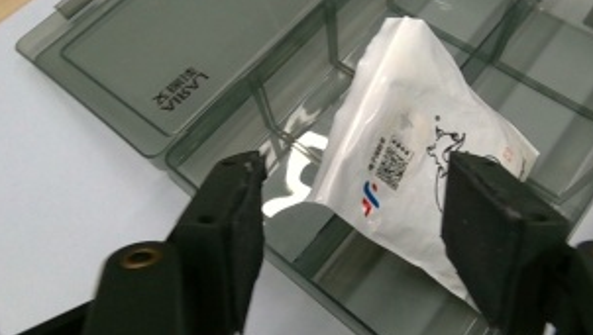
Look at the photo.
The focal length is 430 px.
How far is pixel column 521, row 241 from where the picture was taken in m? 0.073 metres or so.
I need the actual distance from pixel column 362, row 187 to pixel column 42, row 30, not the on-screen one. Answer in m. Roughly 0.206 metres.
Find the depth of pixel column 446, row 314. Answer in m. Somewhere near 0.161 metres.
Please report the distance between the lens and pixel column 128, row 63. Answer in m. Maybe 0.226 metres.
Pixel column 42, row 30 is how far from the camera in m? Depth: 0.241 metres.
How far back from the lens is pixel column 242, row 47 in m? 0.223 metres from the camera.
